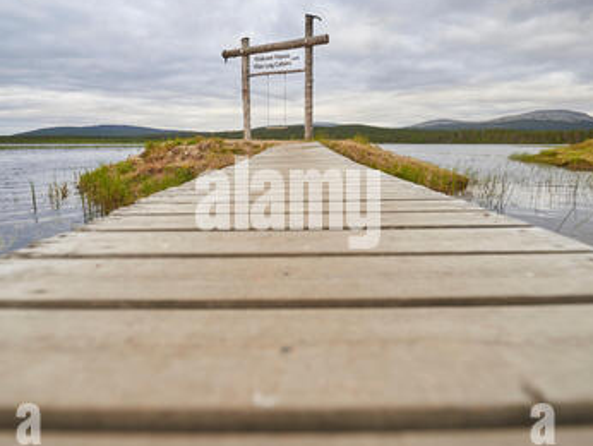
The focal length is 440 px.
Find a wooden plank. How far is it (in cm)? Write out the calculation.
Pixel: (307, 242)
Opposite edges: (19, 253), (590, 247)
Size in the image = √((590 - 19)² + (253 - 247)²) = 571 px
True size ≈ 120.0 cm
Depth = focal length × true size / size in the image = 440 × 120.0 / 571 = 92.5 cm
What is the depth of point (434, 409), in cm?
62.0
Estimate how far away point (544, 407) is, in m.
0.62
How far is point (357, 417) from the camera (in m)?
0.62
